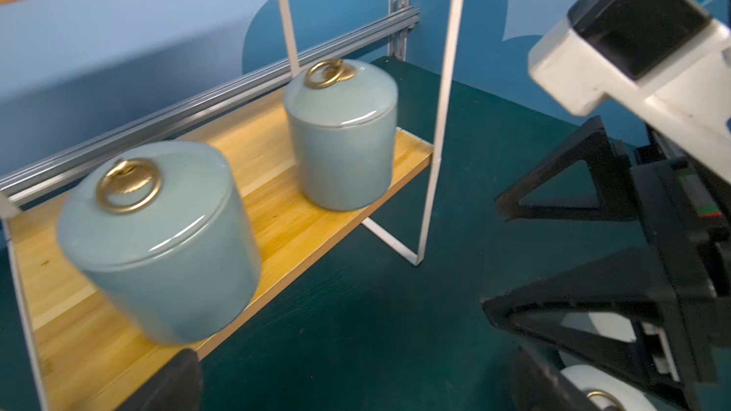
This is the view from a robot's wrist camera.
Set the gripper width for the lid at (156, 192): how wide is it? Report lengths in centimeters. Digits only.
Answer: 4.5
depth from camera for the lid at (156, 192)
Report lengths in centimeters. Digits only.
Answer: 13.6
